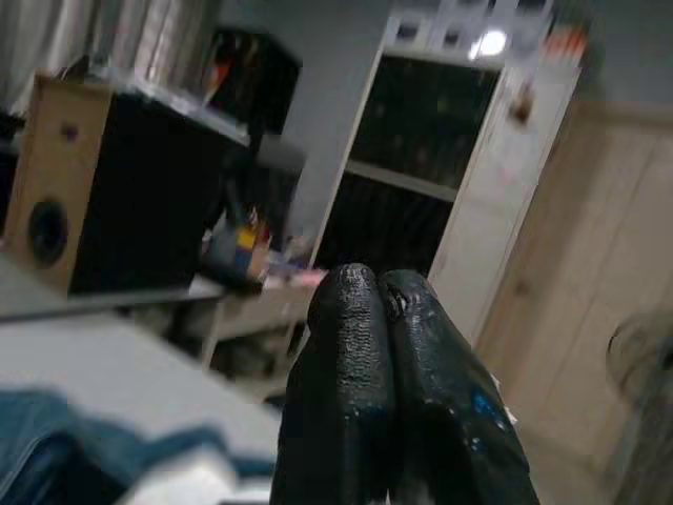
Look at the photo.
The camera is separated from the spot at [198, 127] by 834 mm.
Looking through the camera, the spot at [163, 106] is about 769 mm away.
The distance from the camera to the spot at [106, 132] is 695 mm.
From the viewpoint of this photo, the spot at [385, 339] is 67 mm away.
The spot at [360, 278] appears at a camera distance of 80 mm.
